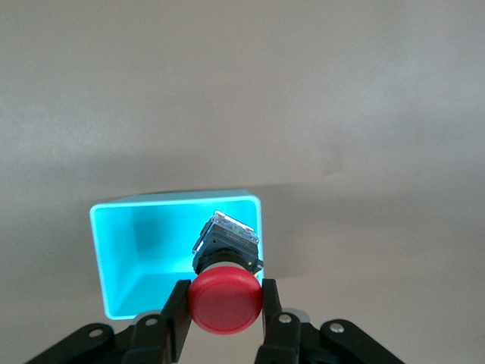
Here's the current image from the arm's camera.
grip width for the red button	3.5cm
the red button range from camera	13.9cm
